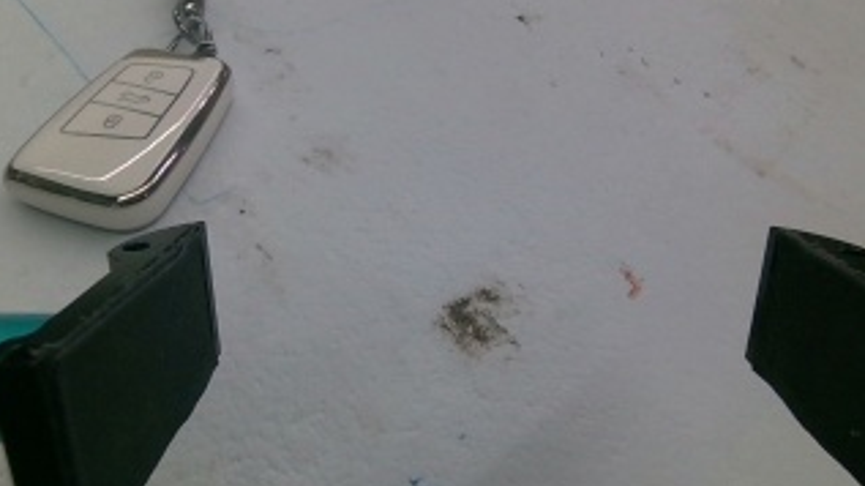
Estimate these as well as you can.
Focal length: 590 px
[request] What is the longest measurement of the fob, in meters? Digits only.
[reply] 0.068
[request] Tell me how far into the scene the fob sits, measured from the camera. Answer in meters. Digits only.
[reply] 0.158
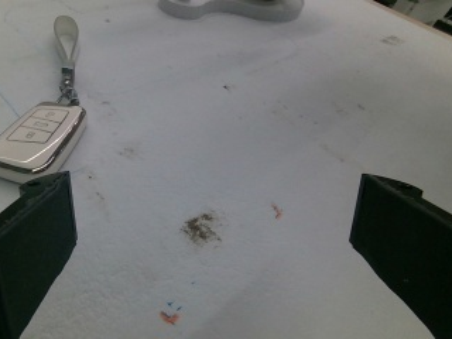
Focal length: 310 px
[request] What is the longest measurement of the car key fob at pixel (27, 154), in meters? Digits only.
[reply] 0.066
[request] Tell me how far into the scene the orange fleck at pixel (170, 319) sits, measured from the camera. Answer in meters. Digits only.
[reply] 0.148
